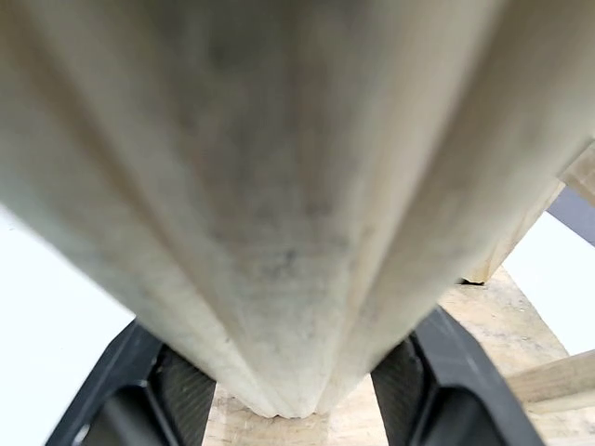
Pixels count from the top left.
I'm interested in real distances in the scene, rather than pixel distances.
Q1. How far is pixel <376, 291> located from pixel <106, 217>? Reply in plain English.
A1. I get 4.8 centimeters.

Q2. Give me the range from the camera to pixel <393, 78>. Reply in plain English.
A2. About 3.5 centimeters.

Q3. the depth at pixel <106, 217>? Reply in plain English.
A3. 4.4 centimeters or so.

Q4. Depth to pixel <448, 321>, please. Reply in plain English.
A4. It's 6.5 centimeters away.

Q5. Where along the depth axis is pixel <292, 427>, counting from the camera? Reply in plain English.
A5. Roughly 10.2 centimeters from the viewpoint.

